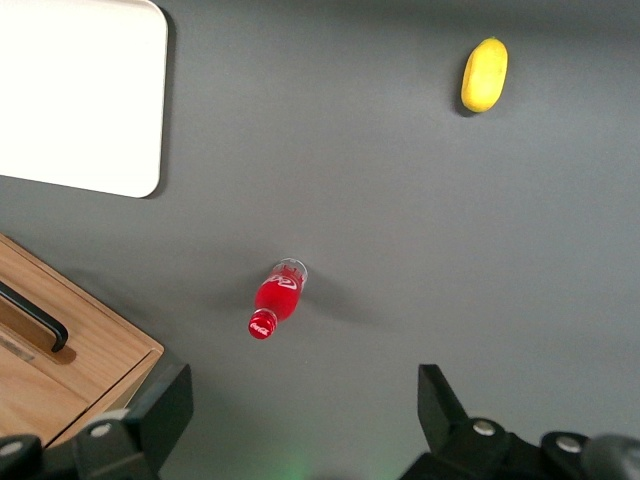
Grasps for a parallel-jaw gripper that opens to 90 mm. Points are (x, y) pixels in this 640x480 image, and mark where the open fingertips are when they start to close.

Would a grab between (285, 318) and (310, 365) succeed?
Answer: No

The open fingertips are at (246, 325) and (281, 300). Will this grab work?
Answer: Yes

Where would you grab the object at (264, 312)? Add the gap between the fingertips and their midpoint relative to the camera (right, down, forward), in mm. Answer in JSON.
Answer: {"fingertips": [[247, 307], [286, 325]], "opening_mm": 50, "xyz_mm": [-66, 87, 441]}

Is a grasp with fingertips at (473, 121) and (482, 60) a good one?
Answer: No

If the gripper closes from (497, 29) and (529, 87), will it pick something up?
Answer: No

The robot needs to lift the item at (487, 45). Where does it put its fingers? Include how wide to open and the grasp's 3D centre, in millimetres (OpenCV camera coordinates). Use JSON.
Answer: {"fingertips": [[453, 62], [510, 84]], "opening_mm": 79, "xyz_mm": [204, -217, 496]}

